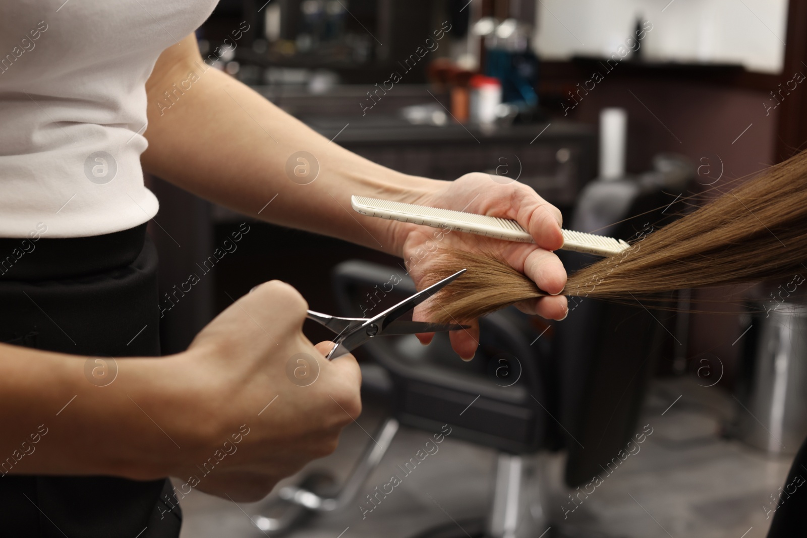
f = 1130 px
Taking depth into account, what's the distance between the scissor blade at pixel x=411, y=302 and the white comb at pixel x=481, y=224? Use a full sentence. The 3D distance between the scissor blade at pixel x=411, y=302 and the white comb at pixel x=481, y=224 comes to 6.4 cm.
distance from camera to the silver scissors at pixel x=382, y=322? Use a full sentence. The depth of the silver scissors at pixel x=382, y=322 is 68.5 cm.
What distance separates the spot at x=222, y=145 from the silver scissors at pixel x=382, y=322? Use a full sentence. As the crow flies, the spot at x=222, y=145 to the silver scissors at pixel x=382, y=322 is 17.0 cm.
Depth to the white comb at pixel x=481, y=224, please. Use a full sentence. The white comb at pixel x=481, y=224 sits 68.8 cm from the camera.
